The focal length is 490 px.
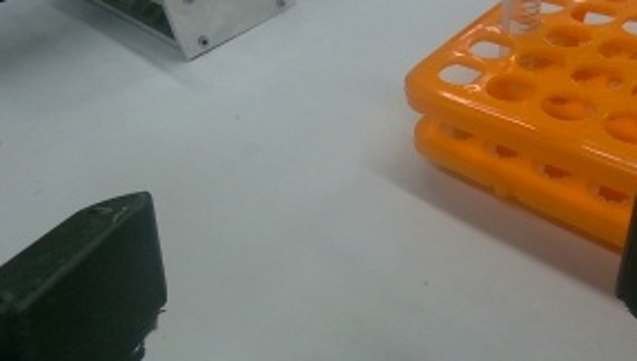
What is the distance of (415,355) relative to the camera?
0.160 m

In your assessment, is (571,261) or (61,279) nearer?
(61,279)

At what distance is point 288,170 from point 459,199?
0.086 metres

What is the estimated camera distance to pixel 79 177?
0.892 feet

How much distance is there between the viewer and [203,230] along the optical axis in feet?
0.734

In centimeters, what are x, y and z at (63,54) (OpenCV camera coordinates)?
(-19.4, -9.6, 39.3)

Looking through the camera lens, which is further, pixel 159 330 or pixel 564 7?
pixel 564 7

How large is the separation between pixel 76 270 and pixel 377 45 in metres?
0.283

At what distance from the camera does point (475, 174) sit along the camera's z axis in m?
0.198

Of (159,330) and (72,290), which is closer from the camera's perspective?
(72,290)

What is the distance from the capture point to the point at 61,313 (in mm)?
65

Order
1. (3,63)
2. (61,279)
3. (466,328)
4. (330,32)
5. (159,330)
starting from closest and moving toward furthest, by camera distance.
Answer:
1. (61,279)
2. (466,328)
3. (159,330)
4. (330,32)
5. (3,63)

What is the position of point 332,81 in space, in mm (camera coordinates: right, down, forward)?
(9, -60, 298)

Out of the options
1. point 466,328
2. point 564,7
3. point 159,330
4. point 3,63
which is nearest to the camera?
point 466,328

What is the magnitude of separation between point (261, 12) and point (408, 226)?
234 mm

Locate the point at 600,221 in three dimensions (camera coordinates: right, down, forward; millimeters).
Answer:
(99, 14, 162)

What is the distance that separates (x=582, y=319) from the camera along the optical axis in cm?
15.6

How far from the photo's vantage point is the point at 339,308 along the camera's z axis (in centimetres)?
17.9

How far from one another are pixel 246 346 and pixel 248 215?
0.068 m

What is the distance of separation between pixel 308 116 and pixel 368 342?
144 mm

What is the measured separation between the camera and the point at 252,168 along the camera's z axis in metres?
0.251

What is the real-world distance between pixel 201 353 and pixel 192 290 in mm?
30

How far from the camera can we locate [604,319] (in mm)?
155
